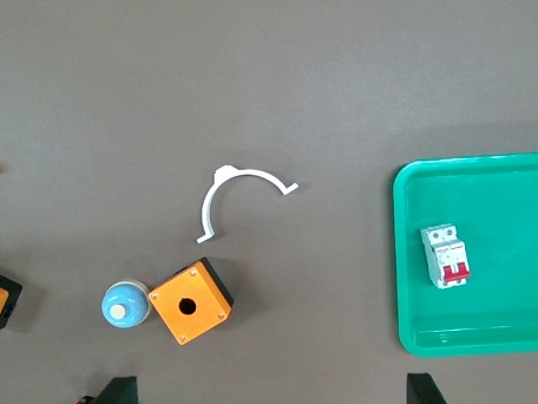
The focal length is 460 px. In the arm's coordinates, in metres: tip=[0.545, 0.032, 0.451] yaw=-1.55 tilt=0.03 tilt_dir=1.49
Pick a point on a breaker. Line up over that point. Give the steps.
Breaker: pixel (447, 256)
Spot straight below the gripper: (300, 223)
Offset right in the image: about 0.180 m
Offset up in the image: about -0.036 m
Image right, in the arm's axes = (cos(yaw), sin(yaw)) = (cos(-1.55), sin(-1.55)) = (0.021, -1.000)
Image up, in the arm's axes = (-sin(yaw), cos(yaw)) = (1.000, 0.021)
Move = offset right * image right + offset up * image up = 0.180 * (0.021, -1.000) + (-0.036) * (1.000, 0.021) = (-0.032, -0.181) m
Target = tip + move = (0.545, 0.032) + (-0.032, -0.181) = (0.513, -0.149) m
Length of the move = sqrt((-0.032)^2 + (-0.181)^2) = 0.184 m
Lined up before moving (within 0.02 m)? 0.184 >= 0.02, so no
